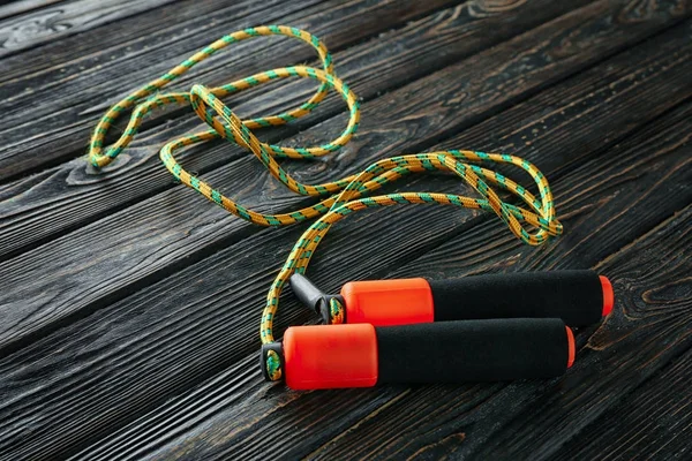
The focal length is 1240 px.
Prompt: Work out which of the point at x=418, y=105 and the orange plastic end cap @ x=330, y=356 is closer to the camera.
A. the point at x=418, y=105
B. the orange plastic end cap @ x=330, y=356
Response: B. the orange plastic end cap @ x=330, y=356

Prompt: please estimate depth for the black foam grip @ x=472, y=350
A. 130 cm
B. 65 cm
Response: B. 65 cm

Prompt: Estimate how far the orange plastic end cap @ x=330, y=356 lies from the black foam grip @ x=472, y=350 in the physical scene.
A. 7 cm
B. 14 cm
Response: A. 7 cm

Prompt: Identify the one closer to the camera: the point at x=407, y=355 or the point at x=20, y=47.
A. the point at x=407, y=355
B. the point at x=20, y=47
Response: A. the point at x=407, y=355

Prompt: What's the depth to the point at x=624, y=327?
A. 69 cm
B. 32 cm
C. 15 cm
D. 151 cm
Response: A. 69 cm

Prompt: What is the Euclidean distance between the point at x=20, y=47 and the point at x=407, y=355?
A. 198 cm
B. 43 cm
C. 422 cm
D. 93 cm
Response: B. 43 cm

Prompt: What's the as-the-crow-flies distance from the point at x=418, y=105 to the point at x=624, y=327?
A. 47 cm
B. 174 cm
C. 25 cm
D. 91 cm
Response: C. 25 cm

